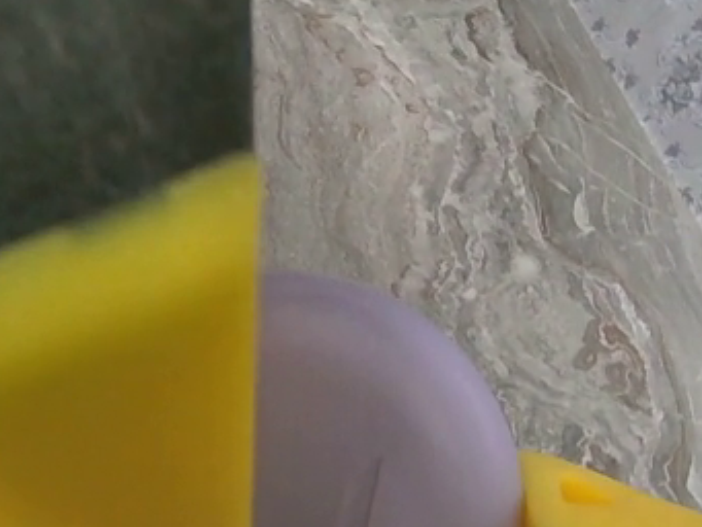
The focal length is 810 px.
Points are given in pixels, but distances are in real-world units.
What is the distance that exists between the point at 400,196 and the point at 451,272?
0.159 ft

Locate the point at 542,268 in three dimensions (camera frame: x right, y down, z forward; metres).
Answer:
(0.105, 0.002, 0.457)

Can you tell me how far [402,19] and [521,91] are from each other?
0.092m

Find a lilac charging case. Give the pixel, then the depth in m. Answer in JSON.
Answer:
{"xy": [383, 511], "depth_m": 0.075}

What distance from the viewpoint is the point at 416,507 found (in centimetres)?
7.5

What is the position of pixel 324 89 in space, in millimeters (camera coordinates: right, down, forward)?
(-15, -97, 445)

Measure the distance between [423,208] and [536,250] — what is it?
0.073 meters

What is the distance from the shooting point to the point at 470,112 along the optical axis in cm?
49.5

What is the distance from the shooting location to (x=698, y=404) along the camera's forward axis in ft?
1.523

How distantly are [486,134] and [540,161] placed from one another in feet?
0.127

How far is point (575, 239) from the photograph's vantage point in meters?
0.482

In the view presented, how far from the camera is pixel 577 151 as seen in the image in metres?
0.526

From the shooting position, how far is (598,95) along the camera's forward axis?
0.571 m

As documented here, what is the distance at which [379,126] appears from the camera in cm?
45.1

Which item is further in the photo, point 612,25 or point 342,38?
point 612,25

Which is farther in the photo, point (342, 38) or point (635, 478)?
point (342, 38)

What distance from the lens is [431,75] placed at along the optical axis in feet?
1.621

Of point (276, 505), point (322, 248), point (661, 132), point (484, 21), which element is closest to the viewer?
point (276, 505)
